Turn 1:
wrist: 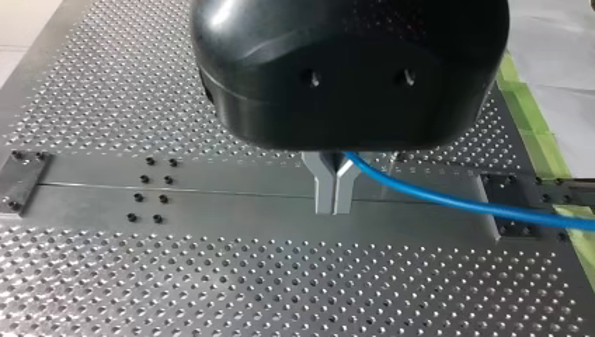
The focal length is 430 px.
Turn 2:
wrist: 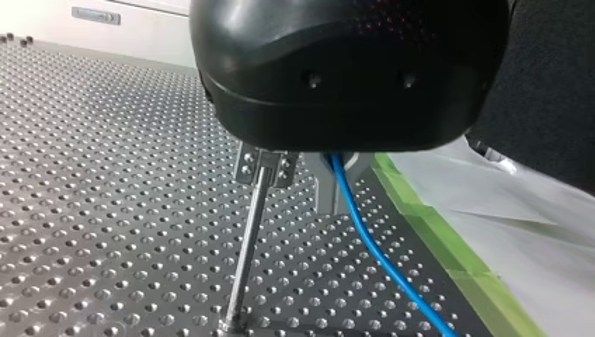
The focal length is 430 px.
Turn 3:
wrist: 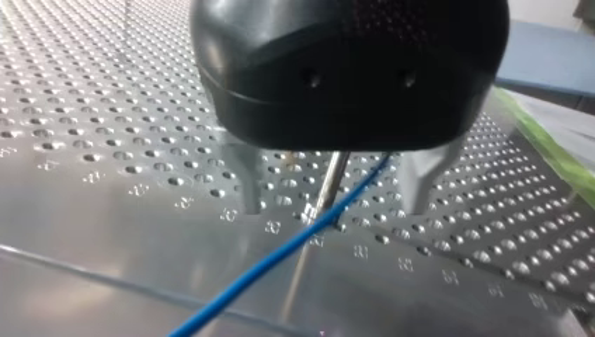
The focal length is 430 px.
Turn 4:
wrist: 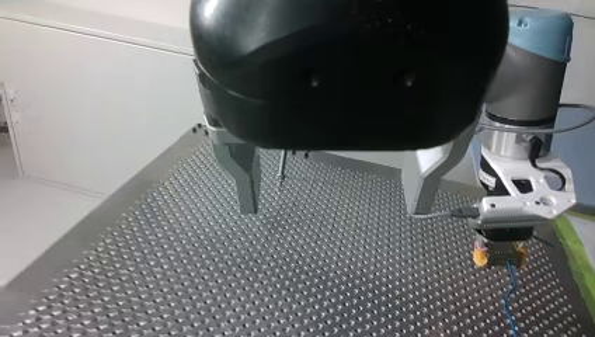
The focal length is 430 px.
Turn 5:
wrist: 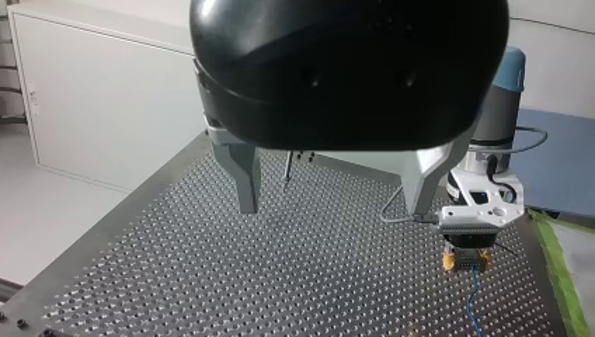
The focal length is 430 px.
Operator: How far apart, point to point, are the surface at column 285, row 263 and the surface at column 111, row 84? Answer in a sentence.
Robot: I get 1270 mm.
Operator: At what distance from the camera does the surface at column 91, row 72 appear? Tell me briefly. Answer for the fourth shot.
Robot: Looks like 1537 mm.
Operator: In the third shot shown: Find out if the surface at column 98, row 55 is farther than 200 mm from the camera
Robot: Yes.
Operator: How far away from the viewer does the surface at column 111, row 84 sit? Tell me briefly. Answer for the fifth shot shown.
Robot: Looks like 1643 mm.
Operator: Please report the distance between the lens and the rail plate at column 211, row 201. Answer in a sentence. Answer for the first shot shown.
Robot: It's 537 mm away.
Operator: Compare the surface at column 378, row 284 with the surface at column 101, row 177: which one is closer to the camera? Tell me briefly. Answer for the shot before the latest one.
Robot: the surface at column 378, row 284
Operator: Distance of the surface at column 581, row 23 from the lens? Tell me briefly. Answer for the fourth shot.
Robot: 1354 mm from the camera.
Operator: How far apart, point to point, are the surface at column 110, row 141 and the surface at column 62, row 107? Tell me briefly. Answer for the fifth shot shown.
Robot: Around 230 mm, point to point.
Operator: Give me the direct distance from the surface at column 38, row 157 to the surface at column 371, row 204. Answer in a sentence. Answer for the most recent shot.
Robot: I get 1679 mm.
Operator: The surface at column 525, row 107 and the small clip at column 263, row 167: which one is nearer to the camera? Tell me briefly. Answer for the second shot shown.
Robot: Should be the small clip at column 263, row 167.
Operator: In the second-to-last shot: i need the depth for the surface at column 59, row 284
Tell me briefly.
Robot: 549 mm or so.
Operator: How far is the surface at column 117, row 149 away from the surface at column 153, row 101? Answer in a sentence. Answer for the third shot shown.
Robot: My estimate is 80 mm.
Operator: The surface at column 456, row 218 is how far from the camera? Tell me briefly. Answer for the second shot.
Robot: 488 mm.
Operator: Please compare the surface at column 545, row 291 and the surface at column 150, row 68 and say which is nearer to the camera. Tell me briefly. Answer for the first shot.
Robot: The surface at column 545, row 291, it seems.
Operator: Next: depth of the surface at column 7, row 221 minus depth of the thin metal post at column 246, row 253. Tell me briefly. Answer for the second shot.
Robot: 62 mm, approximately.
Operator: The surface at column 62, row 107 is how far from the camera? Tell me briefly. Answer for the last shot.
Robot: Close to 1754 mm.
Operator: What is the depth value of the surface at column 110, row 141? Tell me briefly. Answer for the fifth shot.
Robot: Approximately 1777 mm.
